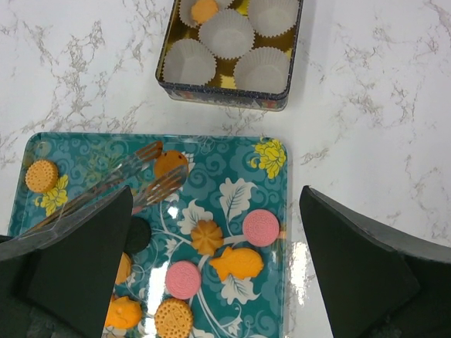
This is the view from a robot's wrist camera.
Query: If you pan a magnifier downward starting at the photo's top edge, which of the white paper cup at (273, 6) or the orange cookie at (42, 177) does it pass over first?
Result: the white paper cup
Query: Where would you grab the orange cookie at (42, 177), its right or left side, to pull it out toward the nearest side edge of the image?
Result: left
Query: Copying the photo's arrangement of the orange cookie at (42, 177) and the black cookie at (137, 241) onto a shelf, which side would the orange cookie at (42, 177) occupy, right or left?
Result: left
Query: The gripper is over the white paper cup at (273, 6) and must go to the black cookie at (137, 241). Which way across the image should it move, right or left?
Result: left
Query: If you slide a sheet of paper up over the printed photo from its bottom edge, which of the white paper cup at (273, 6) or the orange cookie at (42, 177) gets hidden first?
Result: the orange cookie
